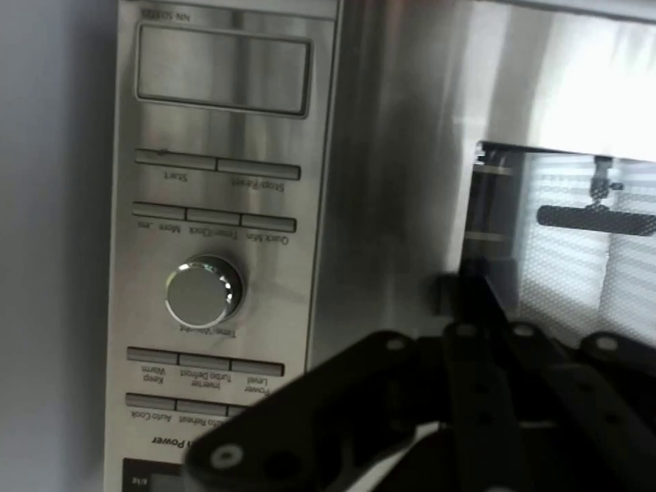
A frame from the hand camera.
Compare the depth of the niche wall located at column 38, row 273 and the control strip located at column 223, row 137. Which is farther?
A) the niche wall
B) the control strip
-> A)
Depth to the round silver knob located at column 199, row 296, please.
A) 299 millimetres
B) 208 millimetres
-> B)
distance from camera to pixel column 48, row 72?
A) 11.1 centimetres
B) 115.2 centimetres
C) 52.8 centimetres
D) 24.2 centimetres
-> D)
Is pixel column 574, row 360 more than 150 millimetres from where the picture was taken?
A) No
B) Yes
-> A)
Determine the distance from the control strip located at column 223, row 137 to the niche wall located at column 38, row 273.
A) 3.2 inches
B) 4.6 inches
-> B)
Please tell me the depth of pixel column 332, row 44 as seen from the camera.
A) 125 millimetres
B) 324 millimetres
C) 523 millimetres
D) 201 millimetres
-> D)
